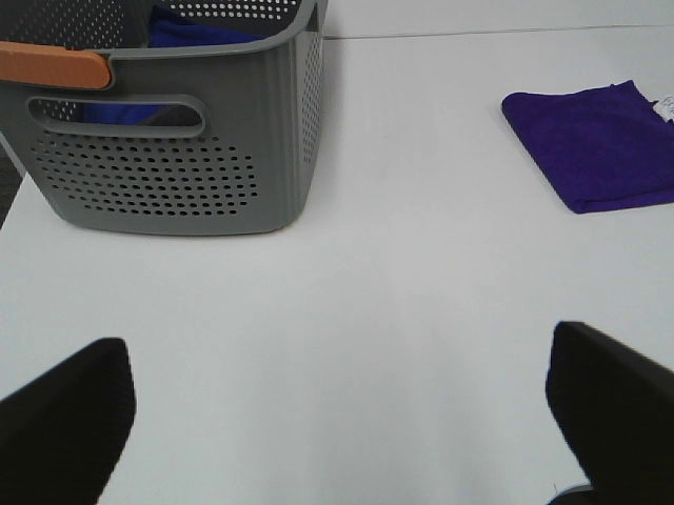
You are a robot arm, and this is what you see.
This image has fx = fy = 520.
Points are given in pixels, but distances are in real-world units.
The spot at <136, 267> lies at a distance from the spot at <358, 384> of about 21.2cm.
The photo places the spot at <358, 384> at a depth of 37.6cm.
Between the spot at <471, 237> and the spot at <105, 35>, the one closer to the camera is the spot at <471, 237>.
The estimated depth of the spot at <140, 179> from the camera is 40.4cm.
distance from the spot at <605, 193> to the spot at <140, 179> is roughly 41.3cm
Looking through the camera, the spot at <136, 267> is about 44.2cm away.
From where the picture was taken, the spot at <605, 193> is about 49.2cm away.
